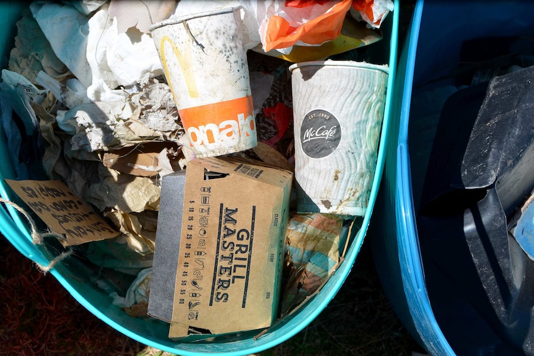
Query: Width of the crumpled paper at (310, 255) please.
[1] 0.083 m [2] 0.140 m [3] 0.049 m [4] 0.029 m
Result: [3]
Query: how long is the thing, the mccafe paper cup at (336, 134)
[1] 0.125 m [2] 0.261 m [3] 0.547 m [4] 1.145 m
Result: [1]
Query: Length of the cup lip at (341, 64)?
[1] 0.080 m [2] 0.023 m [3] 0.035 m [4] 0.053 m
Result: [1]
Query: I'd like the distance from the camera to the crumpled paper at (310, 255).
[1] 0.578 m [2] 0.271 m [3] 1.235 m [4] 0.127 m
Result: [1]
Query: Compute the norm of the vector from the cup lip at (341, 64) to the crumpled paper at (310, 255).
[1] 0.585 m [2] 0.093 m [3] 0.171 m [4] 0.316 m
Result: [3]
